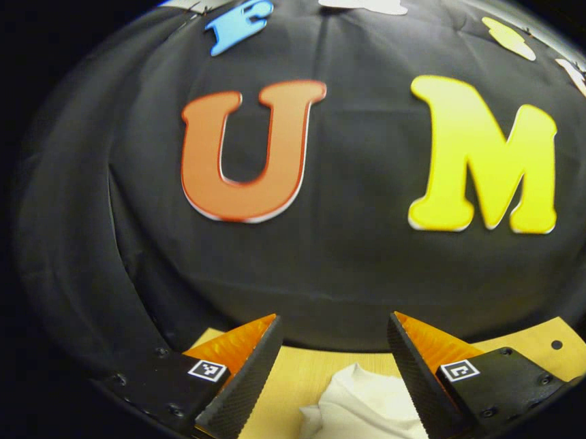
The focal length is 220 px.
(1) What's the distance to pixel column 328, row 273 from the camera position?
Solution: 34.8cm
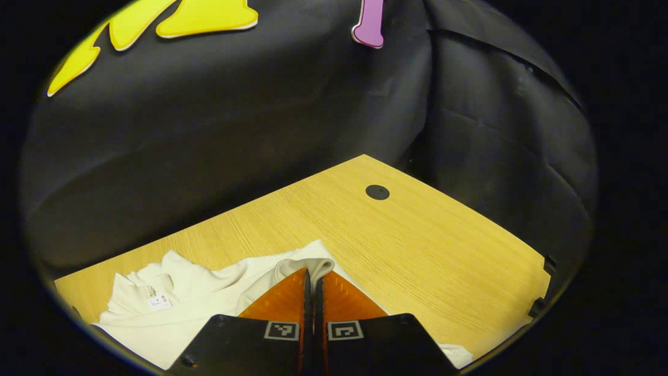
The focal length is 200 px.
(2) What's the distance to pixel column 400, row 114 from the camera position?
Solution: 57.7cm
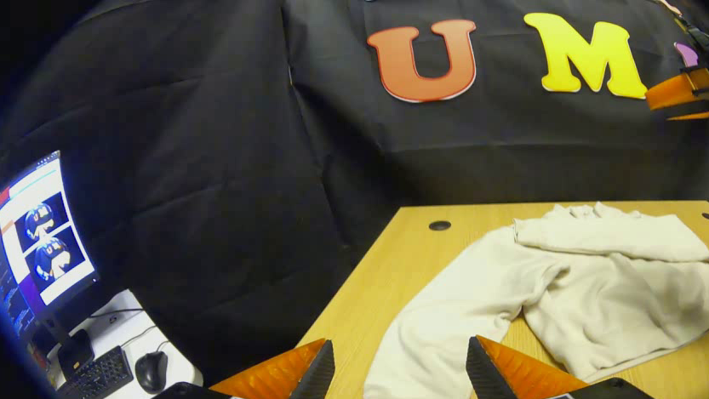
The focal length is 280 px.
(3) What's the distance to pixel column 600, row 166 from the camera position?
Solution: 50.4cm
